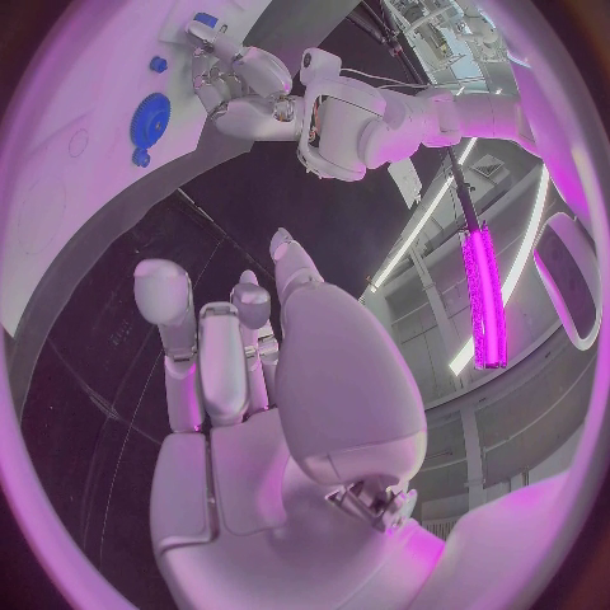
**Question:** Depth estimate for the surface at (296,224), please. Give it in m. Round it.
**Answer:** The surface at (296,224) sits about 0.96 m away.

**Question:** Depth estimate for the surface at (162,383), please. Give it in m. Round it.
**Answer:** The surface at (162,383) sits about 0.53 m away.

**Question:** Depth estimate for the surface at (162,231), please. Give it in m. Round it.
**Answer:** The surface at (162,231) sits about 0.62 m away.

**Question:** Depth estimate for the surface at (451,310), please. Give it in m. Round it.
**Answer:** The surface at (451,310) sits about 2.08 m away.

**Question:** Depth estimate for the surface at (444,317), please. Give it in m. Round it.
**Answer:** The surface at (444,317) sits about 1.74 m away.

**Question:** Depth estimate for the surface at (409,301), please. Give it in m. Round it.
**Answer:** The surface at (409,301) sits about 2.58 m away.

